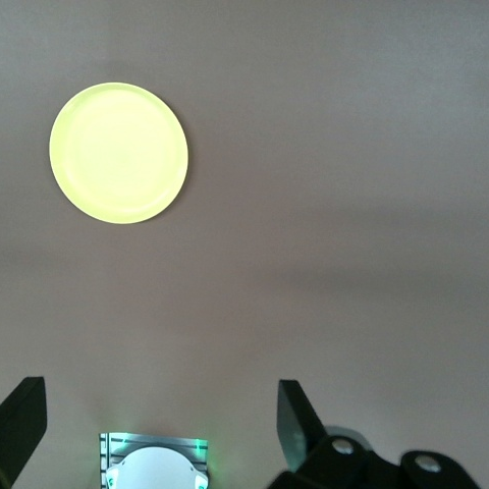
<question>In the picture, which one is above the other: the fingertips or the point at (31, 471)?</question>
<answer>the fingertips</answer>
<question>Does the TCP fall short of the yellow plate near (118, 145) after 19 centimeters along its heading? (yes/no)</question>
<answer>yes</answer>
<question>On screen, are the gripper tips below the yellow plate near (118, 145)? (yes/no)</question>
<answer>yes</answer>
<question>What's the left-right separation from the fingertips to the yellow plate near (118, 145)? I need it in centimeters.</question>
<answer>left: 8.5 centimeters</answer>
